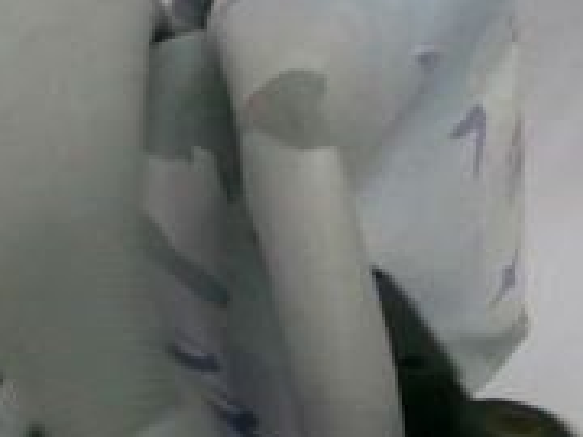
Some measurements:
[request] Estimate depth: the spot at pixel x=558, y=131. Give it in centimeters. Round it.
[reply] 27 centimeters.
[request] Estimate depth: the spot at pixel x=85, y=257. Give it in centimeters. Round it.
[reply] 7 centimeters.
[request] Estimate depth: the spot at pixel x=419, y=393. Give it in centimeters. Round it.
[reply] 8 centimeters.
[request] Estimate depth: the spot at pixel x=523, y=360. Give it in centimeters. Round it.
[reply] 25 centimeters.
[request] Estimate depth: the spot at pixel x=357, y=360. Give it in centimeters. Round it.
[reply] 7 centimeters.
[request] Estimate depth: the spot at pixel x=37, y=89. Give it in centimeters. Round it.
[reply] 8 centimeters.
